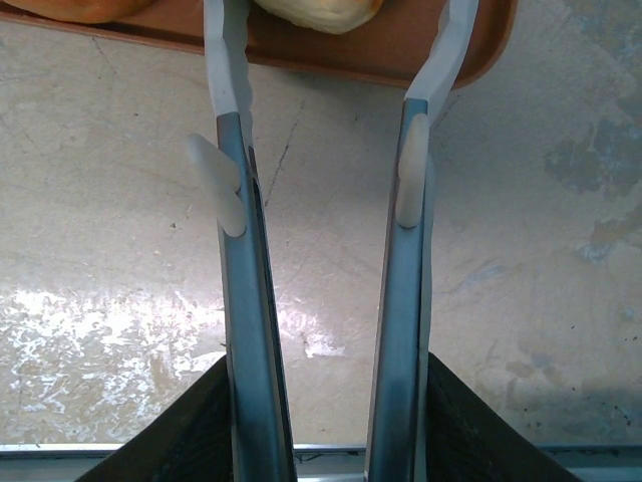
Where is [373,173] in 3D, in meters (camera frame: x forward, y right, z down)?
(0.190, 0.025, -0.032)

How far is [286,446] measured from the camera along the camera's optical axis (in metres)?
0.076

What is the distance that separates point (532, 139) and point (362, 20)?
0.110 metres

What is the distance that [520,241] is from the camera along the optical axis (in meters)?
0.210

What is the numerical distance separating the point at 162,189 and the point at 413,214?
0.128 metres

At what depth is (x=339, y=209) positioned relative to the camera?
190mm

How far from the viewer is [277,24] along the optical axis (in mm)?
168

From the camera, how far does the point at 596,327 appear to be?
0.753 feet

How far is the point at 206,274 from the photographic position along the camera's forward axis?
18.6cm

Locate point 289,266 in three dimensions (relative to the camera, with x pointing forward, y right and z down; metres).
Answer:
(0.192, -0.015, 0.014)

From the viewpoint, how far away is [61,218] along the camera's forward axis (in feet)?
0.562

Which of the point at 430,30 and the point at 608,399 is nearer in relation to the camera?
the point at 430,30

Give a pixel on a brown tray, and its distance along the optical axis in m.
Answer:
[321, 55], 0.173 m

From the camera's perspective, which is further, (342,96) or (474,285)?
(474,285)

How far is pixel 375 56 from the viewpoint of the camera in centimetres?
17.6

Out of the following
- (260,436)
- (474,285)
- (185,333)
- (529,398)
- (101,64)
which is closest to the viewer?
(260,436)

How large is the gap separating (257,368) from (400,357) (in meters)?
0.029

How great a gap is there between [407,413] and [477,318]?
155 millimetres
